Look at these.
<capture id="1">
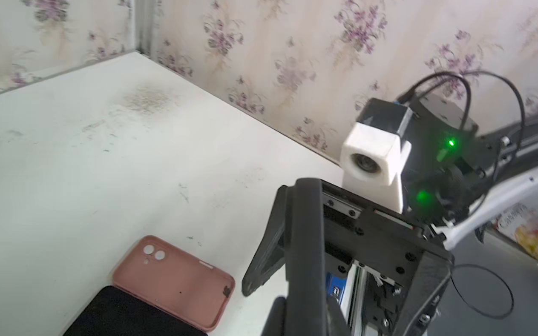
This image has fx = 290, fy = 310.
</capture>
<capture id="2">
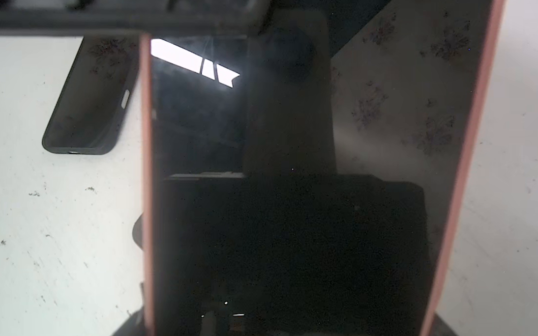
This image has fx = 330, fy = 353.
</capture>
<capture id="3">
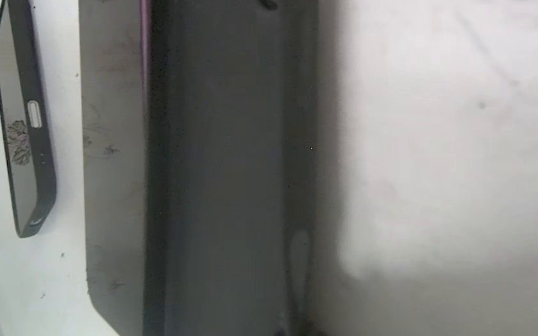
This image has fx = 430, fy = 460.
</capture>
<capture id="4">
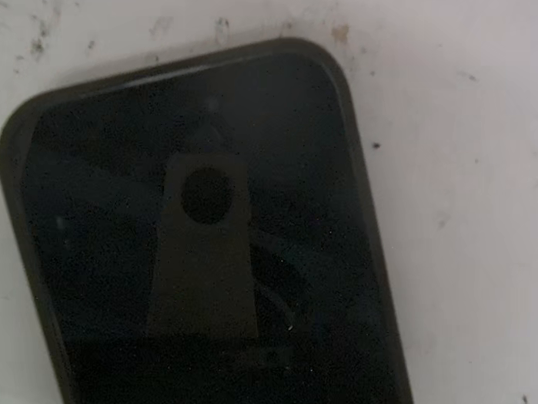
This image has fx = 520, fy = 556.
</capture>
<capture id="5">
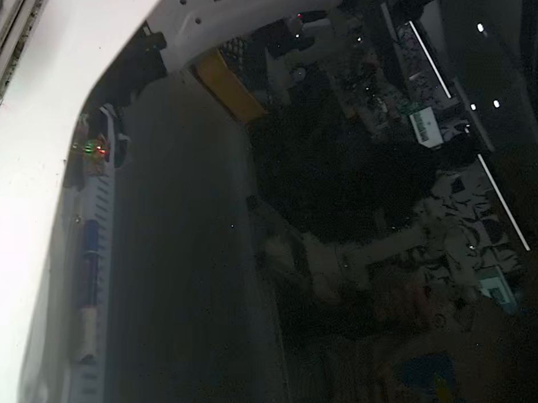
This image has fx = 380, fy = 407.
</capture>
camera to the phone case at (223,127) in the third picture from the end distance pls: approx. 11.7cm
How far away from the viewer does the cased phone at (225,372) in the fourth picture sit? approx. 11.2cm
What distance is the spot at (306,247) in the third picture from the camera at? approx. 9.7cm
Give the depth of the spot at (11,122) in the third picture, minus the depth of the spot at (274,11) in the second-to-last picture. 17.7cm
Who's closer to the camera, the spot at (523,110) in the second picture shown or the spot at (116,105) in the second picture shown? the spot at (523,110) in the second picture shown
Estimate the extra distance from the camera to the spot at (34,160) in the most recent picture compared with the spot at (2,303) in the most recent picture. approx. 6.6cm
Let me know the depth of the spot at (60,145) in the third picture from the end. approx. 25.4cm
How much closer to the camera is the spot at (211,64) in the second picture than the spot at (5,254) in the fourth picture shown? 4.3cm
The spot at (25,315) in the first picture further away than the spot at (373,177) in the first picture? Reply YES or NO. YES
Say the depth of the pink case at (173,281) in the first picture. approx. 43.0cm
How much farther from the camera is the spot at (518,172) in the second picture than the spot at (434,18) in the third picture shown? 15.2cm
